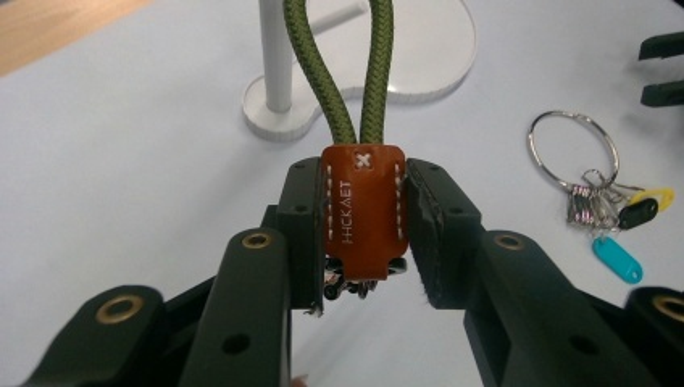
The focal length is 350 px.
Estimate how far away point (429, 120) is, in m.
0.313
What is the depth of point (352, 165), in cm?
10.6
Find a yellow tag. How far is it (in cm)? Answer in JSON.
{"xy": [662, 194], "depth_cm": 31.1}
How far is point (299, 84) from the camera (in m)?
0.291
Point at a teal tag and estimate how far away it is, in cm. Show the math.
Position in the image: (625, 266)
Opposite edges: (595, 240), (639, 278)
Size in the image = √((639 - 595)² + (278 - 240)²) = 58 px
Real size ≈ 4.8 cm
Distance from the camera = focal length × real size / size in the image = 350 × 4.8 / 58 = 29.0 cm
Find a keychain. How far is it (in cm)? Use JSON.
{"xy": [612, 207], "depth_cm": 30.8}
